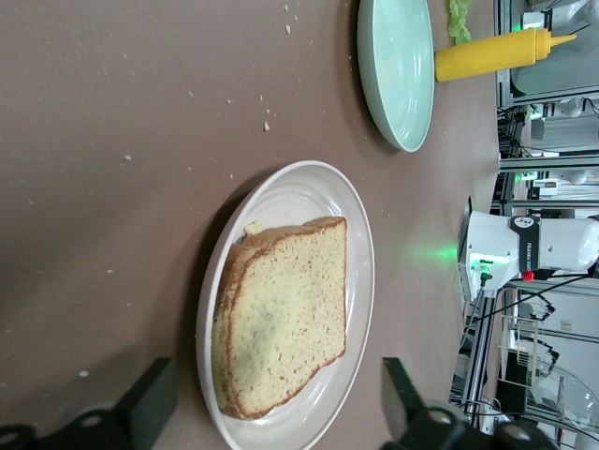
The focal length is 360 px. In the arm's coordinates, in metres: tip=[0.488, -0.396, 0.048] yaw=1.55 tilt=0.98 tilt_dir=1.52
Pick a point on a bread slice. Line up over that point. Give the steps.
Bread slice: pixel (279, 314)
Going straight down, the gripper lands at: (231, 350)
Gap right in the image ≈ 0.045 m
Gap up in the image ≈ 0.004 m
Image right, in the arm's axes = (cos(yaw), sin(yaw)) = (cos(1.55), sin(1.55)) = (0.021, 1.000)
Image up, in the arm's axes = (-sin(yaw), cos(yaw)) = (-1.000, 0.021)
Move = gap right × image right + gap up × image up = 0.045 × (0.021, 1.000) + 0.004 × (-1.000, 0.021) = (-0.003, 0.045) m
Target = tip + move = (0.488, -0.396) + (-0.003, 0.045) = (0.485, -0.351) m
Length of the move = √((-0.003)² + 0.045²) = 0.045 m
Lined up to begin with (within 0.02 m)? 0.045 ≥ 0.02, so no
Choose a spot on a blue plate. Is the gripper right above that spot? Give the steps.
Blue plate: pixel (396, 55)
Going straight down, the gripper lands at: (231, 350)
Gap right in the image ≈ 0.296 m
Gap up in the image ≈ 0.229 m
Image right, in the arm's axes = (cos(yaw), sin(yaw)) = (cos(1.55), sin(1.55)) = (0.021, 1.000)
Image up, in the arm's axes = (-sin(yaw), cos(yaw)) = (-1.000, 0.021)
Move = gap right × image right + gap up × image up = 0.296 × (0.021, 1.000) + 0.229 × (-1.000, 0.021) = (-0.223, 0.301) m
Target = tip + move = (0.488, -0.396) + (-0.223, 0.301) = (0.265, -0.095) m
Length of the move = √((-0.223)² + 0.301²) = 0.375 m
Lined up (within 0.02 m)? 0.375 ≥ 0.02, so no
